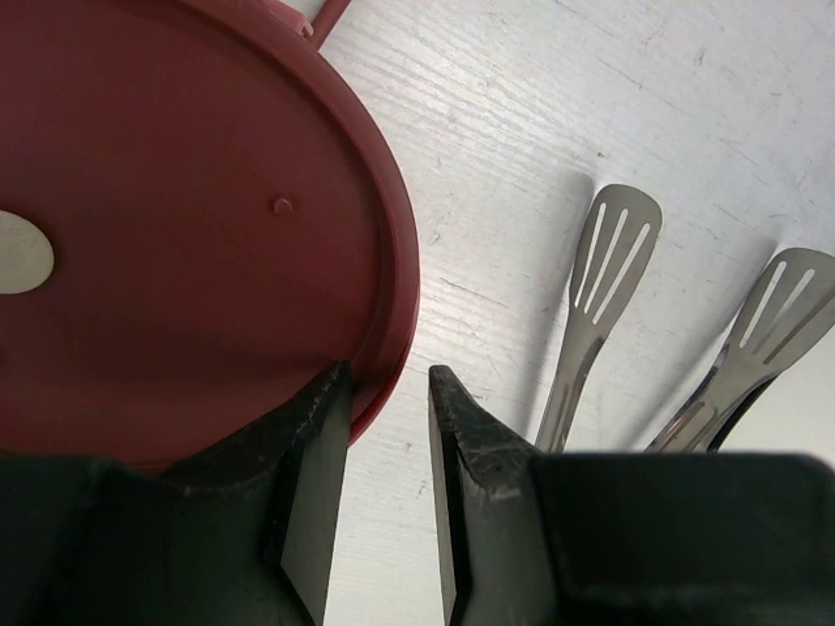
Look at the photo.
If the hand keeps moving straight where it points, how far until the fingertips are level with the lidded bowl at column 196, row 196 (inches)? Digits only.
0.7
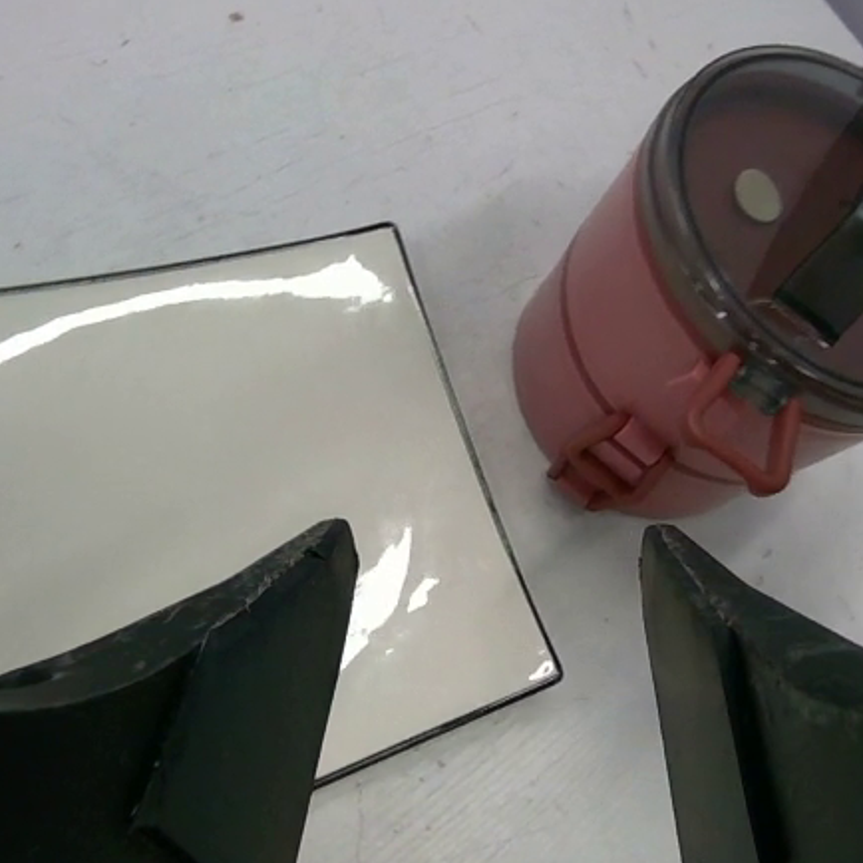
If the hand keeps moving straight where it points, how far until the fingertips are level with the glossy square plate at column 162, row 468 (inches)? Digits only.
4.3
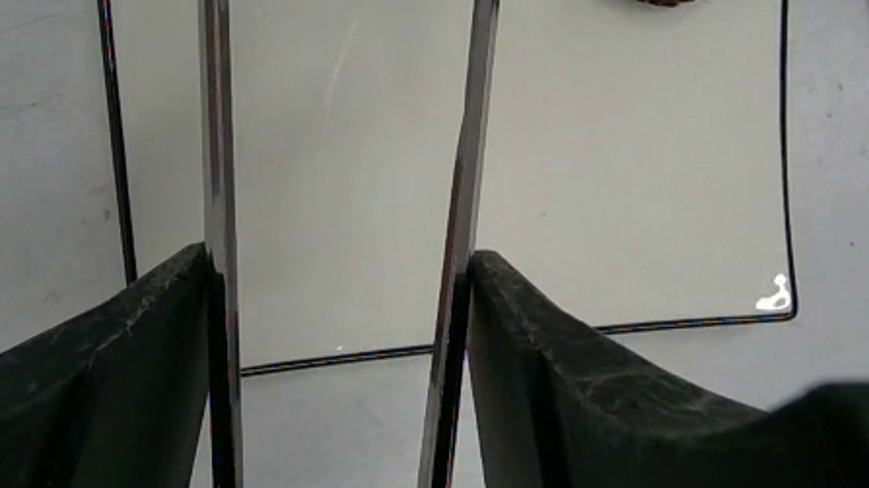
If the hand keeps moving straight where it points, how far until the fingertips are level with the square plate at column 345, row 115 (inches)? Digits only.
3.2
